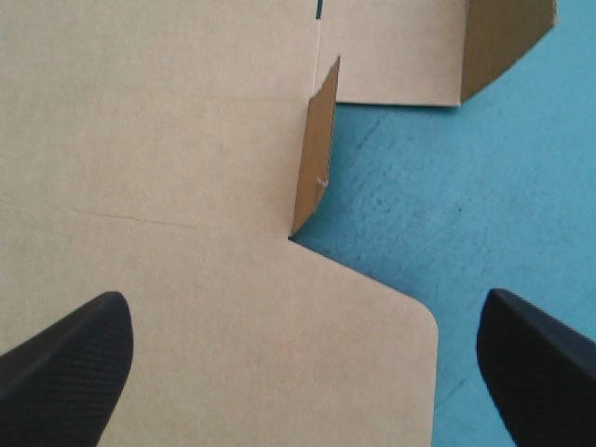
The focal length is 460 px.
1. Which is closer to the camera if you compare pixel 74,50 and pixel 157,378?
pixel 157,378
